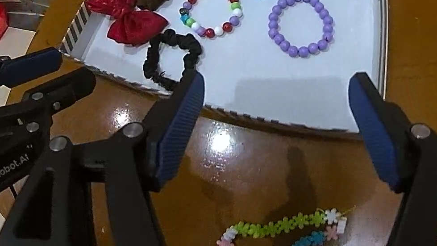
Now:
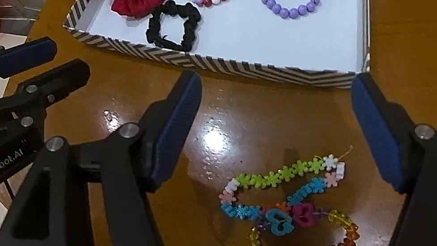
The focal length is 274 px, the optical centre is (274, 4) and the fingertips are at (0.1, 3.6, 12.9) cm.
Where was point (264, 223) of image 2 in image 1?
out of view
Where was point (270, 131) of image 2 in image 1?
[272, 180]
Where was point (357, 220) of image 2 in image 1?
out of view
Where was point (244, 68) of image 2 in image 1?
[246, 118]
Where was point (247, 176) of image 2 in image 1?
[247, 224]
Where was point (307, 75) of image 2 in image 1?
[314, 131]
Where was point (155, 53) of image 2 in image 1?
[152, 92]
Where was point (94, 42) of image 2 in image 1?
[91, 70]
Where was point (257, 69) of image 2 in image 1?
[259, 121]
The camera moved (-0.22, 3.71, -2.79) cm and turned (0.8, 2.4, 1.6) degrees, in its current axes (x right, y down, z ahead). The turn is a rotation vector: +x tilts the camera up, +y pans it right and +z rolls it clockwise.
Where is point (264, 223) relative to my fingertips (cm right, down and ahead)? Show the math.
Match in image 1: out of view, so can't triangulate
Depth ≈ 15.2 cm
Right of the camera ≈ -0.7 cm
Down from the camera ≈ 15.9 cm
Offset = (right, down, depth) - fingertips = (-0.7, 15.9, 15.2) - (0.1, 3.6, 12.9) = (-0.8, 12.3, 2.3) cm
Between the fingers? no
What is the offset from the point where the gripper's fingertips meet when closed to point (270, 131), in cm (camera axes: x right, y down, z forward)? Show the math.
Match in image 1: (272, 180)
Lens distortion: too large to triangulate
Depth ≈ 20.7 cm
Right of the camera ≈ -0.3 cm
Down from the camera ≈ 10.3 cm
Offset = (right, down, depth) - fingertips = (-0.3, 10.3, 20.7) - (0.1, 3.6, 12.9) = (-0.4, 6.7, 7.8) cm
Between the fingers? no
